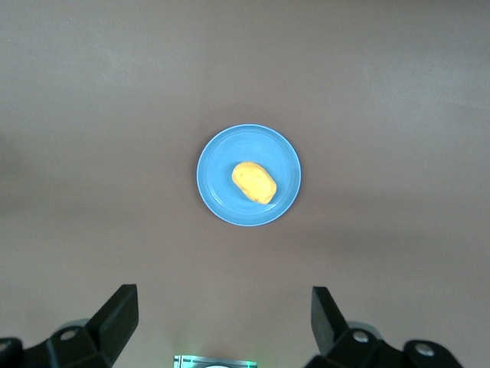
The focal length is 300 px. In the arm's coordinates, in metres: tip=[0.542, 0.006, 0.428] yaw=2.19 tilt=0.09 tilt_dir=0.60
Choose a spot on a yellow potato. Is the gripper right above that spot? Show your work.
Yellow potato: pixel (250, 176)
Where the gripper would land: (239, 174)
Error right in the image ≈ 0.021 m
Error up in the image ≈ -0.004 m
Image right, in the arm's axes = (cos(yaw), sin(yaw)) = (cos(2.19), sin(2.19)) = (-0.580, 0.814)
Image up, in the arm's axes = (-sin(yaw), cos(yaw)) = (-0.814, -0.580)
Move = error right × image right + error up × image up = 0.021 × (-0.580, 0.814) + (-0.004) × (-0.814, -0.580) = (-0.009, 0.019) m
New position = tip + move = (0.542, 0.006) + (-0.009, 0.019) = (0.533, 0.025) m
Distance to move = √((-0.009)² + 0.019²) = 0.021 m
Lined up (within 0.02 m)? 0.021 ≥ 0.02, so no
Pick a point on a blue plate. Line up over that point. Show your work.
Blue plate: pixel (256, 143)
Where the gripper would land: (239, 174)
Error right in the image ≈ 0.032 m
Error up in the image ≈ 0.052 m
Image right, in the arm's axes = (cos(yaw), sin(yaw)) = (cos(2.19), sin(2.19)) = (-0.580, 0.814)
Image up, in the arm's axes = (-sin(yaw), cos(yaw)) = (-0.814, -0.580)
Move = error right × image right + error up × image up = 0.032 × (-0.580, 0.814) + 0.052 × (-0.814, -0.580) = (-0.061, -0.004) m
New position = tip + move = (0.542, 0.006) + (-0.061, -0.004) = (0.481, 0.002) m
Distance to move = √((-0.061)² + (-0.004)²) = 0.061 m
Already lined up (within 0.02 m)? 0.061 ≥ 0.02, so no
